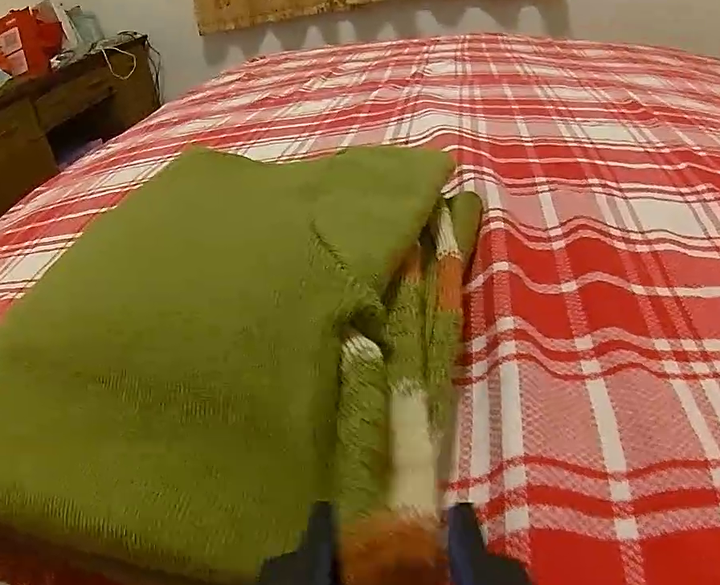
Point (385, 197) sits 0.23 meters from the camera.
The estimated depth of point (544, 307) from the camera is 0.19 meters.
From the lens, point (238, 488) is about 0.12 meters away.
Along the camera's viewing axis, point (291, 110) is 0.56 meters out.
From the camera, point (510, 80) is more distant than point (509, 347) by 0.40 meters.
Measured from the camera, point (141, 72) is 1.89 meters away.
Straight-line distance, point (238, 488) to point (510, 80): 0.60 meters.
